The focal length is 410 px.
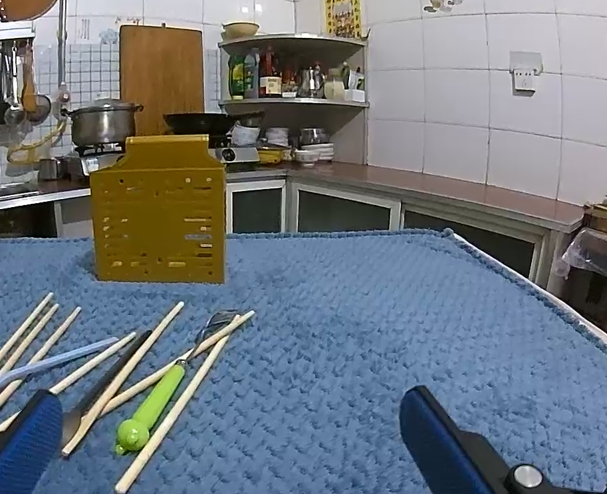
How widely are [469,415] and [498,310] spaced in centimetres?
20.9

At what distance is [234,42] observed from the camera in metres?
1.864

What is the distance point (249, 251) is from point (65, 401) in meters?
0.372

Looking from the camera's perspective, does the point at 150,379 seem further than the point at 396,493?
Yes

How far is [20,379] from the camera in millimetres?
230

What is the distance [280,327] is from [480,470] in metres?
0.299

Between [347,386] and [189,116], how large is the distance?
4.763 ft

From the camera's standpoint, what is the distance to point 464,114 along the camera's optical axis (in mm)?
1621

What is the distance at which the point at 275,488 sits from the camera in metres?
0.187

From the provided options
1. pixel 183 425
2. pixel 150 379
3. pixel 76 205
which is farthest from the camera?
pixel 76 205

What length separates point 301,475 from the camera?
197 millimetres

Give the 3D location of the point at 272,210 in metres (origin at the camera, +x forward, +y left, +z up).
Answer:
(1.655, 0.125, 0.150)

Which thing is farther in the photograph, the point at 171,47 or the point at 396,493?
the point at 171,47

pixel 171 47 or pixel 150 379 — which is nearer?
pixel 150 379

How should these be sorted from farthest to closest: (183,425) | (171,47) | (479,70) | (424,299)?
(171,47)
(479,70)
(424,299)
(183,425)

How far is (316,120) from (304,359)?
203.8 cm

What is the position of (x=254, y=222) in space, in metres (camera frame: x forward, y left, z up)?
(1.610, 0.190, 0.099)

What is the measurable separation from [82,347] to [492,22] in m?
1.817

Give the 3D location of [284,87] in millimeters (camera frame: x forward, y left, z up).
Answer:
(1940, 74, 794)

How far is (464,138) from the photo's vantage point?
5.425 feet

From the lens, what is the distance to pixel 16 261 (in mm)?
468

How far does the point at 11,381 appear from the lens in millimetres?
223

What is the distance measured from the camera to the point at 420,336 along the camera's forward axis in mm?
361
